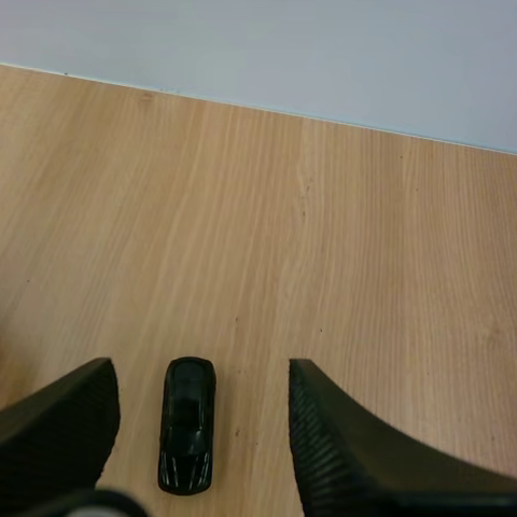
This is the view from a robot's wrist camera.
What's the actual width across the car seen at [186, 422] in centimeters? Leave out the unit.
2.7

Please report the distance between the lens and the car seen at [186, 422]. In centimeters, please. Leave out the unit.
21.2

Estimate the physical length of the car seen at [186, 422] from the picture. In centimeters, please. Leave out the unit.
6.8

